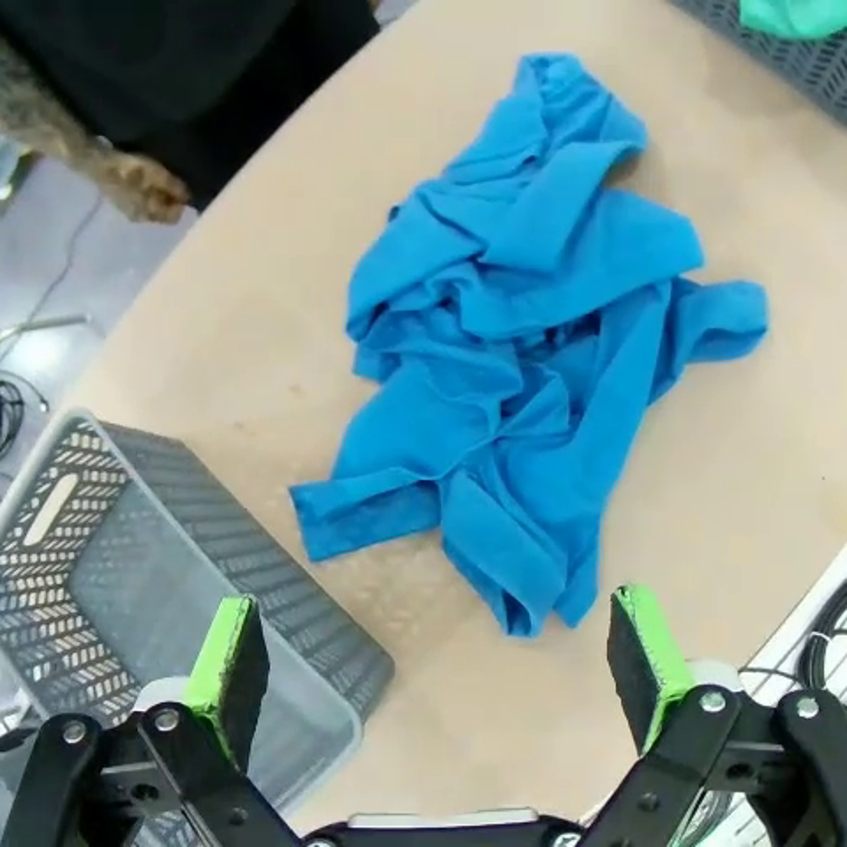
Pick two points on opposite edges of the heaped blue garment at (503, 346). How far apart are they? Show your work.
Physical size: about 21.3 cm
Endpoints: (364, 258), (635, 430)
Apparent size = sqrt((635 - 364)^2 + (430 - 258)^2) = 321 px
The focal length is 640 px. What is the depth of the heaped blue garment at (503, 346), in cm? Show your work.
Depth = focal length * physical size / apparent size = 640 * 21.3 / 321 = 42.5 cm
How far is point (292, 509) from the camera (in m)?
0.492
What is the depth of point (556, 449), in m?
0.402
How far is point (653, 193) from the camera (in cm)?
47.2
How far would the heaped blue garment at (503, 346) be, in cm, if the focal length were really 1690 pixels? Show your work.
Depth = focal length * physical size / apparent size = 1690 * 21.3 / 321 = 112.1 cm
